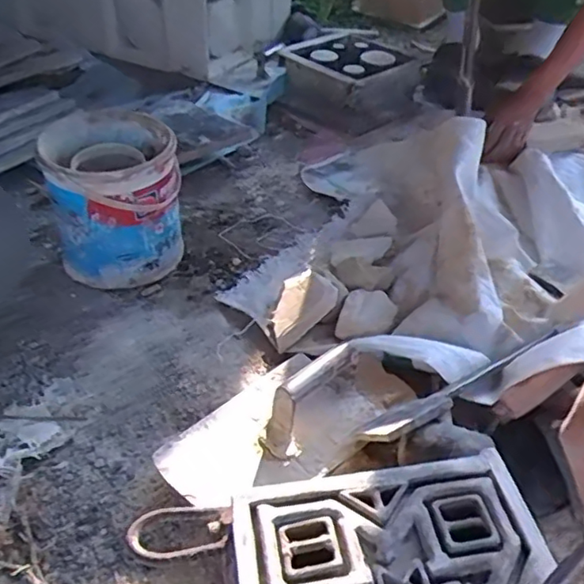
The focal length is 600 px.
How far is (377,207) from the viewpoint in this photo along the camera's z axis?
958 mm

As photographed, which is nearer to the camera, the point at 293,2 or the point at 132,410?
the point at 132,410

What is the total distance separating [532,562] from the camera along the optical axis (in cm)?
43.2

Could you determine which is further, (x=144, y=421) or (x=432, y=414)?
(x=144, y=421)

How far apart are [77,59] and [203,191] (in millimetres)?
475

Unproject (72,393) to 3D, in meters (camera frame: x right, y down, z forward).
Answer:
(-0.256, 0.119, 0.703)

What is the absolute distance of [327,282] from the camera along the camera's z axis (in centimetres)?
79.7

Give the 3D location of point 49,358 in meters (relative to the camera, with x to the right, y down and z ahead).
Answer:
(-0.298, 0.082, 0.741)

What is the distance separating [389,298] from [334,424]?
0.231 meters

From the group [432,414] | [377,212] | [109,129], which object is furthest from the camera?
[377,212]

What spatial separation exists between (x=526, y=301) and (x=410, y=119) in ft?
1.796

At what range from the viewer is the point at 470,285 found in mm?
734

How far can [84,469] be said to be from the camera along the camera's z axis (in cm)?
62.7

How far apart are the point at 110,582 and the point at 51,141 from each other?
0.527 meters

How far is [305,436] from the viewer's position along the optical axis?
2.057 feet

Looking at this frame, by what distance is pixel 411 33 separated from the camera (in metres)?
1.766

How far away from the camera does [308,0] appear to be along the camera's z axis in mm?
1718

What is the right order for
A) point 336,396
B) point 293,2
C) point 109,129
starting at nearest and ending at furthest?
point 336,396, point 109,129, point 293,2

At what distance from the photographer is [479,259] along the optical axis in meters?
0.751

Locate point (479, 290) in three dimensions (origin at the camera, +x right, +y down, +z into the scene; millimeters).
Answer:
(230, -2, 733)

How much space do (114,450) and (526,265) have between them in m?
0.643

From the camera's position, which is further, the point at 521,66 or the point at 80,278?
the point at 521,66

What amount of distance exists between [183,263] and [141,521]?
1.475ft
